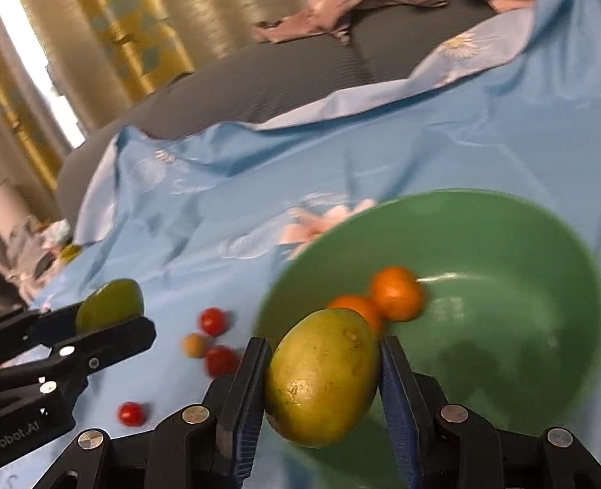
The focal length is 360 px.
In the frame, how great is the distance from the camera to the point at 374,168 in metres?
0.44

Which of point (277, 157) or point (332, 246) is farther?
point (277, 157)

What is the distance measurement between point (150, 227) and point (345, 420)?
1.840ft

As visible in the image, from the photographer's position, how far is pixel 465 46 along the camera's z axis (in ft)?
1.51

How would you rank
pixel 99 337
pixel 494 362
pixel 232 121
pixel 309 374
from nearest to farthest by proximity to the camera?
1. pixel 309 374
2. pixel 99 337
3. pixel 494 362
4. pixel 232 121

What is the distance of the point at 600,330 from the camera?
0.380 feet

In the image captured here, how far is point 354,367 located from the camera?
9.8 cm

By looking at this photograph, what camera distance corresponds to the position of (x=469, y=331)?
0.23 metres

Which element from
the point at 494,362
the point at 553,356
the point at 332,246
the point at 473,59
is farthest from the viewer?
the point at 473,59

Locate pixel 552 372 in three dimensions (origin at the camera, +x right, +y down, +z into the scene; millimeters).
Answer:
(150, 76, 168)

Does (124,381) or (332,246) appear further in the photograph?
(124,381)

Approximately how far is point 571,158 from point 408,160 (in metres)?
0.20

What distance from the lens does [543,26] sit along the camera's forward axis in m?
0.39

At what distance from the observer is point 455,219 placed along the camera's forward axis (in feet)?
0.81

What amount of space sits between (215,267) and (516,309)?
0.31m

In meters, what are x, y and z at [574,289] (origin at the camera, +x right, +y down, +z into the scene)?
(0.155, 0.025, 0.161)

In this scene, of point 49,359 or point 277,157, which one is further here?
point 277,157

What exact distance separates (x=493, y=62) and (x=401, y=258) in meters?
0.41

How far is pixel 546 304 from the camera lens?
19.7 cm

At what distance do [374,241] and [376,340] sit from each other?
0.17m

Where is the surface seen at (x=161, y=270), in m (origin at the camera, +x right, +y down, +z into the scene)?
(-0.175, 0.032, 0.431)

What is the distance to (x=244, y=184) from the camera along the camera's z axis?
0.59 meters

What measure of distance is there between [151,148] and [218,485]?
27.32 inches
